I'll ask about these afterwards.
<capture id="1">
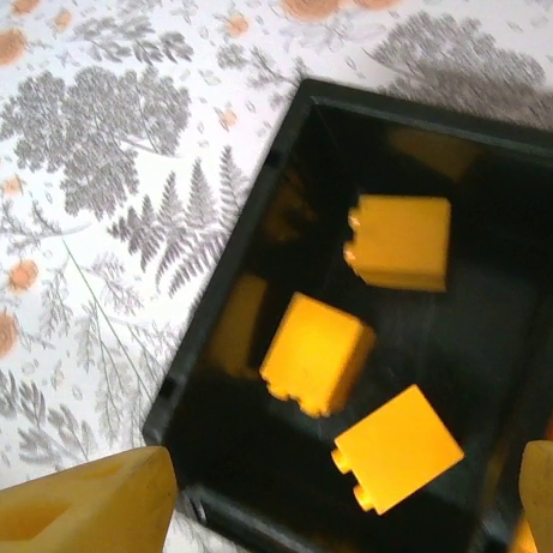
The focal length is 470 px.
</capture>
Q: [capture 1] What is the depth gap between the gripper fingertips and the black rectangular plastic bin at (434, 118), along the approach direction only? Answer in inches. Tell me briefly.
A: 3.9 inches.
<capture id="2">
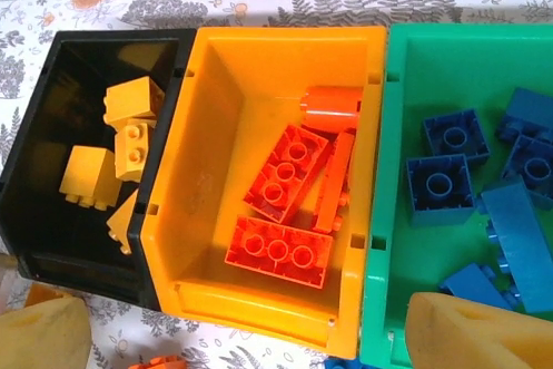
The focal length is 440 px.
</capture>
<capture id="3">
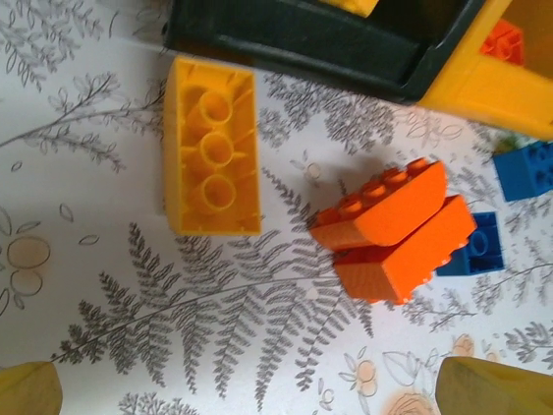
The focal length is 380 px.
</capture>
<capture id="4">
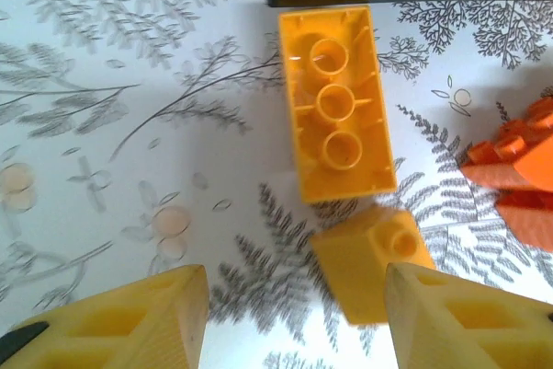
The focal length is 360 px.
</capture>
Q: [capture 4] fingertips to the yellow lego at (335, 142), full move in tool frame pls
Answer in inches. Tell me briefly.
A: The fingertips need to go 0.5 inches to the right, 0.8 inches up and 1.6 inches forward.
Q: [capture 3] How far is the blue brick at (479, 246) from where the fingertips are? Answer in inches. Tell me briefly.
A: It measures 6.6 inches.
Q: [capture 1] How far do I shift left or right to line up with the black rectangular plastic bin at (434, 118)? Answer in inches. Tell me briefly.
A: Probably 1.2 inches to the right.
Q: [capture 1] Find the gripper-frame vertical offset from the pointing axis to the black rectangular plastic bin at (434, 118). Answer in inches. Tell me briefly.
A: Approximately 2.2 inches up.
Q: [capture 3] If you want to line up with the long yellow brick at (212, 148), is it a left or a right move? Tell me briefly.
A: That's left.
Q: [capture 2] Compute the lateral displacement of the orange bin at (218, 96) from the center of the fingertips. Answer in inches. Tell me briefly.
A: 0.6 inches to the left or so.
